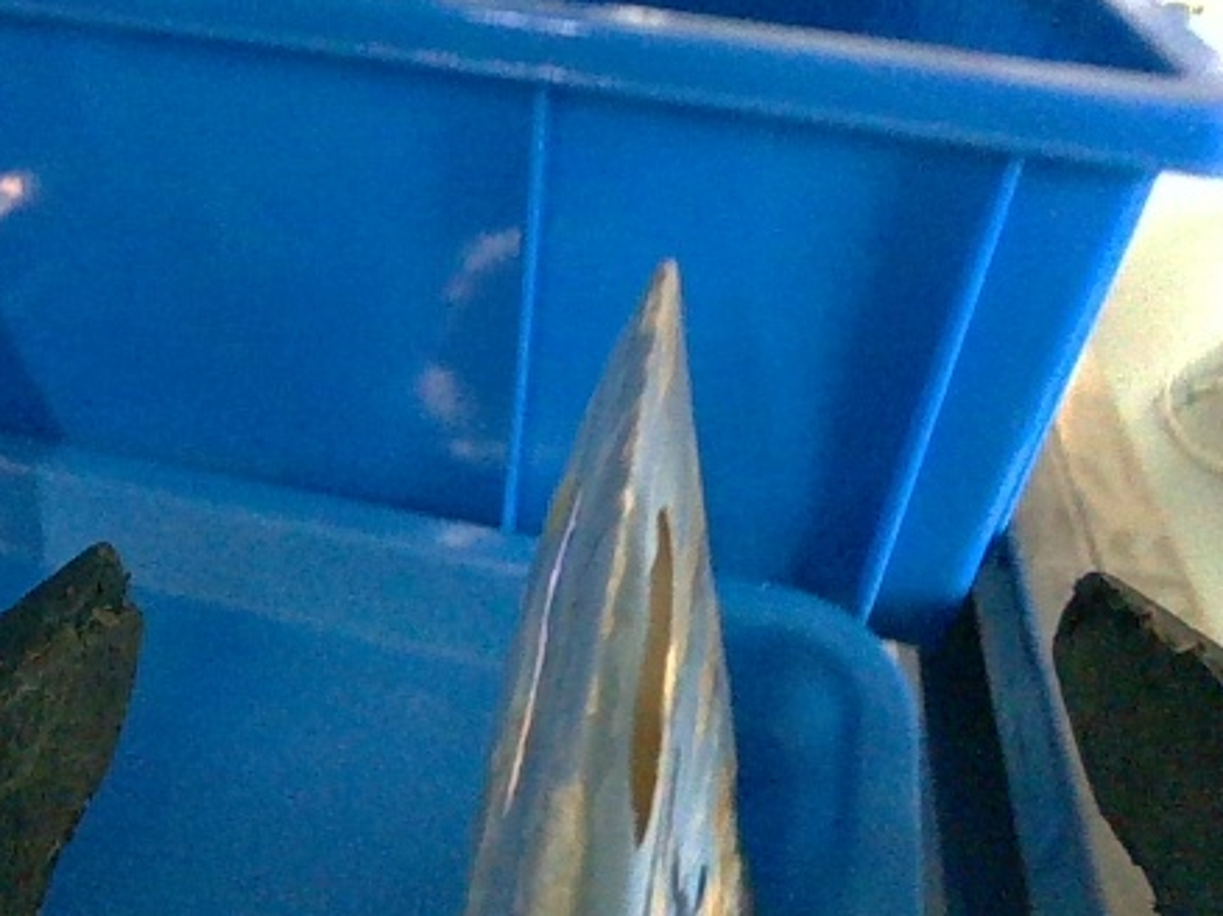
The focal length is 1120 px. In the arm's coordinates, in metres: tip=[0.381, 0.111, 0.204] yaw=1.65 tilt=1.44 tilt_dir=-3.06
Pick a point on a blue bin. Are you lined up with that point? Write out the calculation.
Blue bin: at (389, 71)
Spot straight below the gripper: (601, 662)
Offset right in the image ≈ -0.037 m
Offset up in the image ≈ 0.160 m
Image right, in the arm's axes = (cos(yaw), sin(yaw)) = (cos(1.65), sin(1.65)) = (-0.079, 0.997)
Image up, in the arm's axes = (-sin(yaw), cos(yaw)) = (-0.997, -0.079)
Move = offset right · image right + offset up · image up = -0.037 · (-0.079, 0.997) + 0.160 · (-0.997, -0.079) = (-0.157, -0.050) m
Goal = tip + move = (0.381, 0.111) + (-0.157, -0.050) = (0.224, 0.061) m
Length of the move = √((-0.157)² + (-0.050)²) = 0.165 m
Lined up (within 0.02 m)? 0.165 ≥ 0.02, so no
